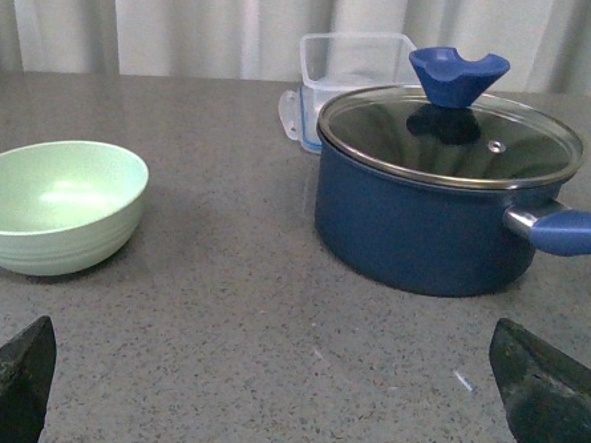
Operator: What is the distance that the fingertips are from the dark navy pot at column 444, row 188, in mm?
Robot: 237 millimetres
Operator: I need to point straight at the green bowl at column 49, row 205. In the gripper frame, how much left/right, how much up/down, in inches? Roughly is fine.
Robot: left by 6 inches / down by 5 inches
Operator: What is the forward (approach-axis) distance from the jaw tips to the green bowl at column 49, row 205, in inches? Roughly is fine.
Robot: 12 inches
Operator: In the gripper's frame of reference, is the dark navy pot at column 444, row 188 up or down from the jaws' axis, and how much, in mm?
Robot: down by 69 millimetres
